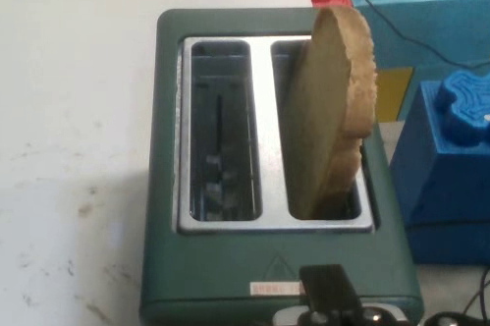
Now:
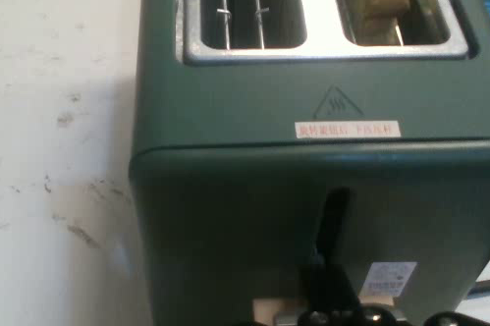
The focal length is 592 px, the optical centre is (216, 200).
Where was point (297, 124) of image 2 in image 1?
[251, 283]
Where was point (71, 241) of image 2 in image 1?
[88, 317]
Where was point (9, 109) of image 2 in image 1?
[39, 200]
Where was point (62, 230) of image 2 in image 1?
[82, 308]
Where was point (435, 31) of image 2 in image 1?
[354, 204]
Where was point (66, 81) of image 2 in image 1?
[85, 176]
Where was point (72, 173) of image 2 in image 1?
[90, 258]
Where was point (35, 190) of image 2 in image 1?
[60, 273]
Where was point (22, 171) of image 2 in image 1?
[49, 256]
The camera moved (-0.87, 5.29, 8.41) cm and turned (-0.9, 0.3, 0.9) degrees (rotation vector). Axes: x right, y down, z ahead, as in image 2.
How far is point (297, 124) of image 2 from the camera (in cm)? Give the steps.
Same point in image 1: (251, 283)
Lens distortion: small
With the camera's turn undone = (251, 283) rotated by (0.9, -0.3, -0.9) degrees = (249, 273)
Parallax in y = 273 − 124 = 149 px
Pixels from centre = 273 − 200 = 73 px
Depth = (focal length × move down − pixels from centre × move ahead) ÷ parallax = (592 × 5.29 − 73 × 8.41) ÷ 149 = (3131.68 − 613.93) ÷ 149 = 2517.75 ÷ 149 = 16.9 cm
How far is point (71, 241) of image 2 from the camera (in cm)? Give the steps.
Same point in image 1: (88, 317)
Lens distortion: small
With the camera's turn undone = (88, 317) rotated by (0.9, -0.3, -0.9) degrees = (87, 310)
Parallax in y = 310 − 241 = 69 px
Pixels from centre = 310 − 200 = 110 px
Depth = (focal length × move down − pixels from centre × move ahead) ÷ parallax = (592 × 5.29 − 110 × 8.41) ÷ 69 = (3131.68 − 925.1) ÷ 69 = 2206.58 ÷ 69 = 32.0 cm
